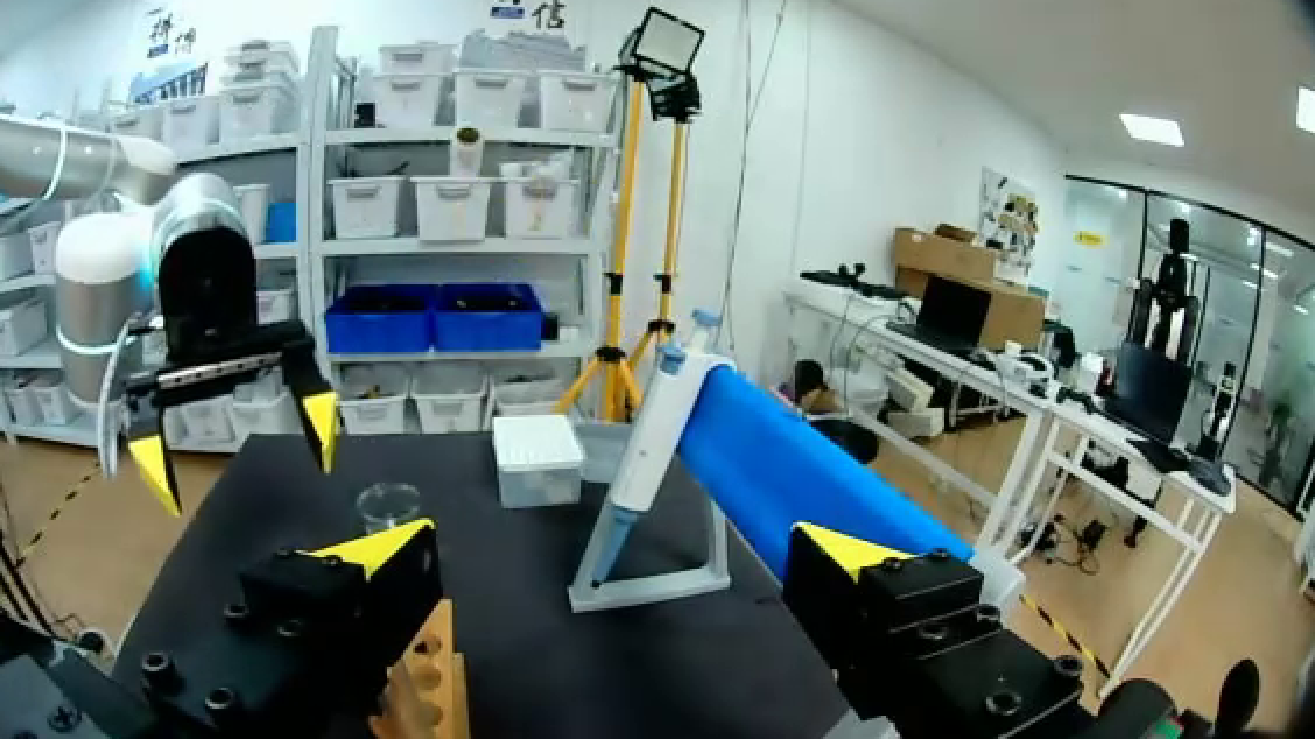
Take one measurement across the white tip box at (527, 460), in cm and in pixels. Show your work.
Real size ≈ 10.7 cm
Opposite edges: (496, 463), (584, 457)
Apparent size = √((584 - 496)² + (463 - 457)²) = 88 px
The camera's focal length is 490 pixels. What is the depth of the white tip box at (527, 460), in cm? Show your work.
Depth = focal length × real size / apparent size = 490 × 10.7 / 88 = 59.6 cm
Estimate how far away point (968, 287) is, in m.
1.62
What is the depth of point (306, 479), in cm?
56.8
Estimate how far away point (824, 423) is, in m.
1.83
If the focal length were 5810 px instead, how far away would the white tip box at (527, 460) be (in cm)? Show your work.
Depth = focal length × real size / apparent size = 5810 × 10.7 / 88 = 706.4 cm
